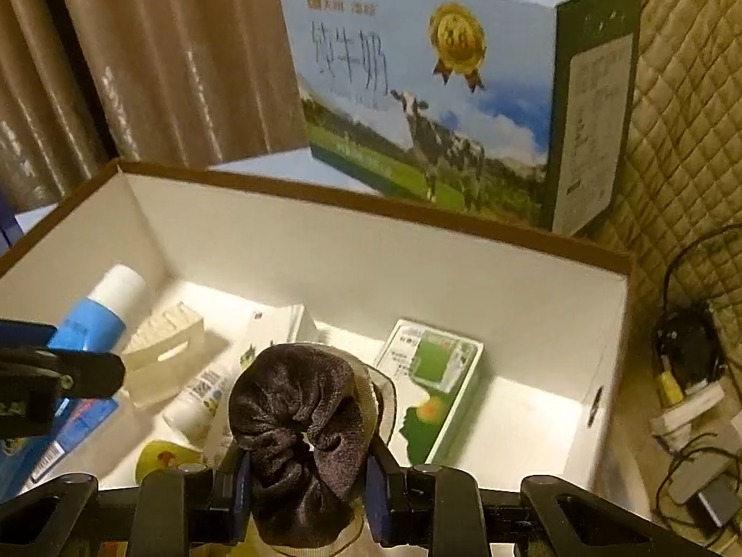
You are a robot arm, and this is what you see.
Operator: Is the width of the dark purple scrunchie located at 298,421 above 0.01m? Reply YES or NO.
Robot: YES
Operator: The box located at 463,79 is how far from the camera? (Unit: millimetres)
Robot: 309mm or so.
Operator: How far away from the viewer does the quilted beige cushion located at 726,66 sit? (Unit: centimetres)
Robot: 39.4cm from the camera.
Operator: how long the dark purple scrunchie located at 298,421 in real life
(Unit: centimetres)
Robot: About 5.1cm.
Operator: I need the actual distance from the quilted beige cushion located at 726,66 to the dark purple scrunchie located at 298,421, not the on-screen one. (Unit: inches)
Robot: roughly 24.2in
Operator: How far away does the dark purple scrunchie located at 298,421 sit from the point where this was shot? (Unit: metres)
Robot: I'd say 0.124m.
